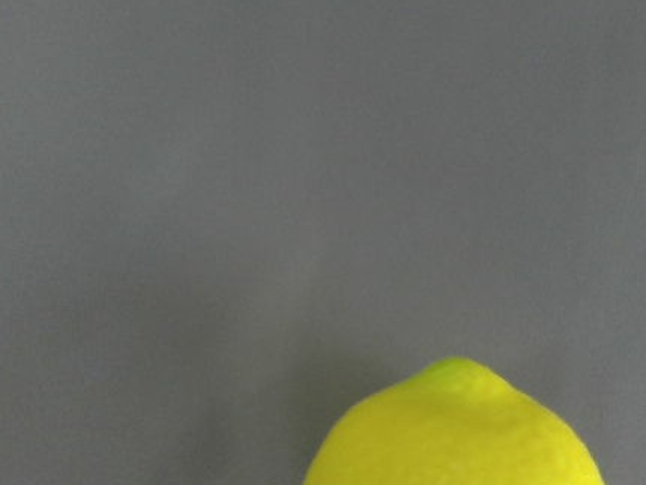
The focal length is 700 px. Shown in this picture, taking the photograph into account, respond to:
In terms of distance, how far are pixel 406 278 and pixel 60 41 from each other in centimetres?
10.8

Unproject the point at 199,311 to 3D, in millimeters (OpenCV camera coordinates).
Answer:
(-31, 17, 179)

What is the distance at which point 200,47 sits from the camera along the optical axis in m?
0.180

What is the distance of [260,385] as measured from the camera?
0.582ft

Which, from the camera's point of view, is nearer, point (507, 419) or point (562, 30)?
point (507, 419)

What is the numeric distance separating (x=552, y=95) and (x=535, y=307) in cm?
5.3

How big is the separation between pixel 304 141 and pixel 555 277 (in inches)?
2.81

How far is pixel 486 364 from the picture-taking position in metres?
0.172

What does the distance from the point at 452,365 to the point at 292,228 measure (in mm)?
58

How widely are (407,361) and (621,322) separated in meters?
0.054

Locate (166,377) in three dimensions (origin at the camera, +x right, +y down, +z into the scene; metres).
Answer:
(-0.039, 0.034, 0.180)

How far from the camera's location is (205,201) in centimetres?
18.0

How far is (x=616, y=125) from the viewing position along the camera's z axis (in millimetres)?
170

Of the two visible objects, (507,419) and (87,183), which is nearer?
(507,419)

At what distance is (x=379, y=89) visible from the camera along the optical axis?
0.176 m

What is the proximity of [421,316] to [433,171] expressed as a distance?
1.43 inches

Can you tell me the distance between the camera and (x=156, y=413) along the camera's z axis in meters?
0.180

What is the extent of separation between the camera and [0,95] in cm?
18.5

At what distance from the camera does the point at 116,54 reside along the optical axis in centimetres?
18.2

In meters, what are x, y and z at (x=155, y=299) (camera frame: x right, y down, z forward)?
(-0.042, 0.014, 0.180)
